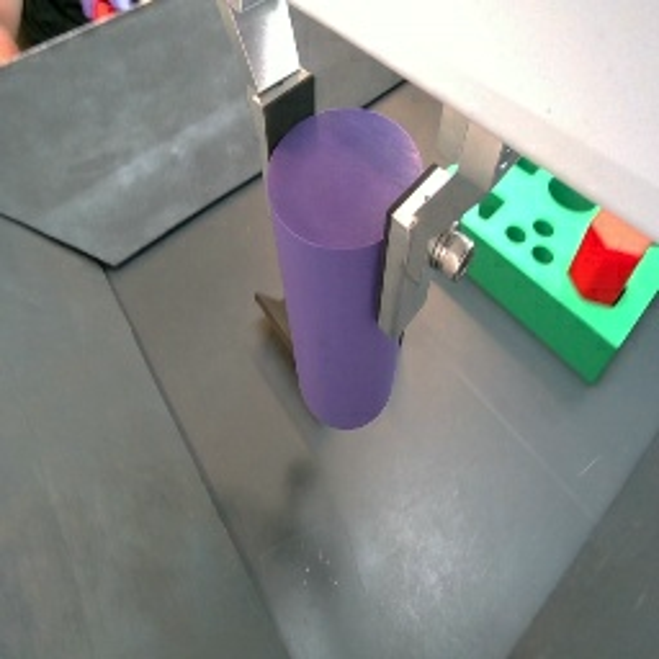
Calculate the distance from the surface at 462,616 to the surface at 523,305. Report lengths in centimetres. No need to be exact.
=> 24
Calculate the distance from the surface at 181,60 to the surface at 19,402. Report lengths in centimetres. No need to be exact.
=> 39
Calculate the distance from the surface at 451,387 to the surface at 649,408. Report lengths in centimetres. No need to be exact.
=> 19
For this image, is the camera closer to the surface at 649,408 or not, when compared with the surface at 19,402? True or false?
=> False
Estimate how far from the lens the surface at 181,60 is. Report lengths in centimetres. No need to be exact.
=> 53
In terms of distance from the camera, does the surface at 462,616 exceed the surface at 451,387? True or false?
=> False
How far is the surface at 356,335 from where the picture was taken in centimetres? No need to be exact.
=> 14
